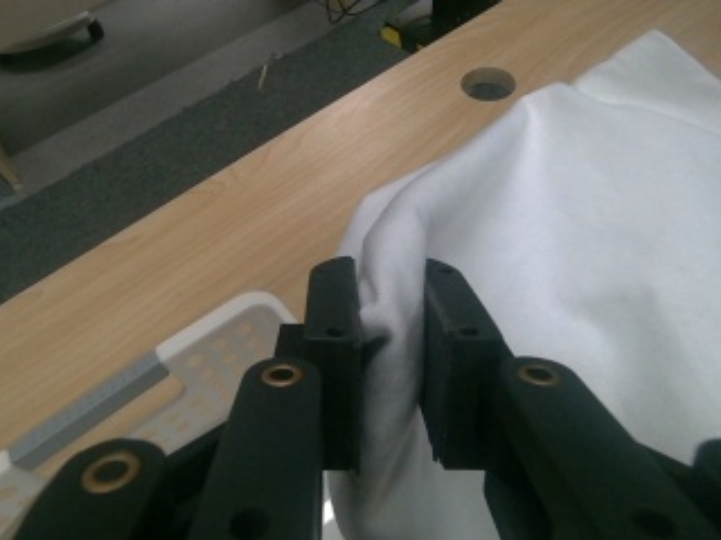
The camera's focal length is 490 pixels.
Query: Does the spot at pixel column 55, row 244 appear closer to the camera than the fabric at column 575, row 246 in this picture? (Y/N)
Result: N
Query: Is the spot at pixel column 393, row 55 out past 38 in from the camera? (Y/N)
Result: Y
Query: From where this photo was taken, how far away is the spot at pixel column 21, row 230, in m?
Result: 1.217 m or so.
